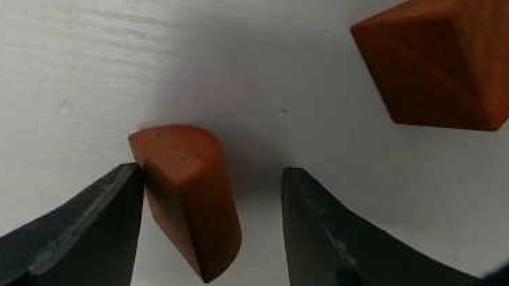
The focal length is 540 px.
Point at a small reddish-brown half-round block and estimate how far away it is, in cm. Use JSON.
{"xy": [189, 204], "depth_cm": 12.8}
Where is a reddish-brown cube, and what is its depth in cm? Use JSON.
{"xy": [457, 46], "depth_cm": 10.9}
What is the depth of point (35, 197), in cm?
16.7
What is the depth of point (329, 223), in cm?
9.9
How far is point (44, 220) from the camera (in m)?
0.101
